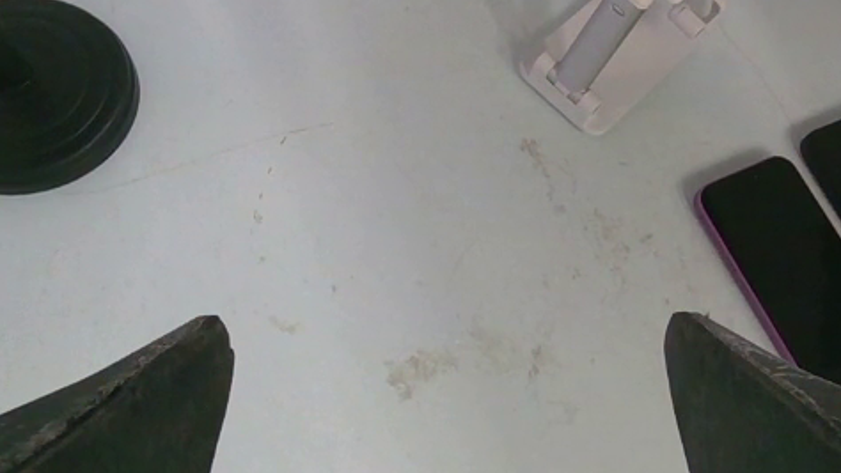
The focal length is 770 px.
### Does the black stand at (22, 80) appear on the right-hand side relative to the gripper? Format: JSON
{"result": false}

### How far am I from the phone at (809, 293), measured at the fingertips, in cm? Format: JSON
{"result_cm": 33.9}

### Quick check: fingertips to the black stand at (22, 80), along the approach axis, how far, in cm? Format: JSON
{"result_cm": 22.2}

